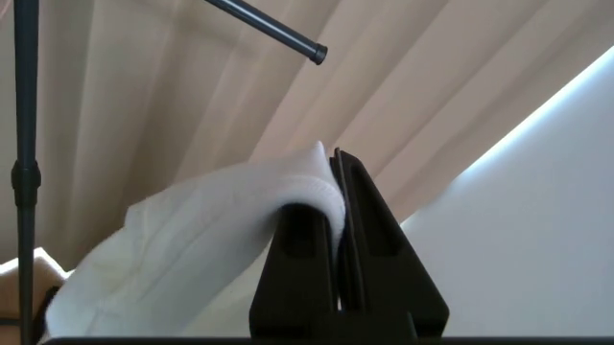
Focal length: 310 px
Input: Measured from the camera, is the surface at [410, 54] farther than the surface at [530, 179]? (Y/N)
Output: N.
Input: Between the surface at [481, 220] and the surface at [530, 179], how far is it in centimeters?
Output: 17.7 cm.
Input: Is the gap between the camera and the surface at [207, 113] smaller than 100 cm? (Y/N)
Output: Y.
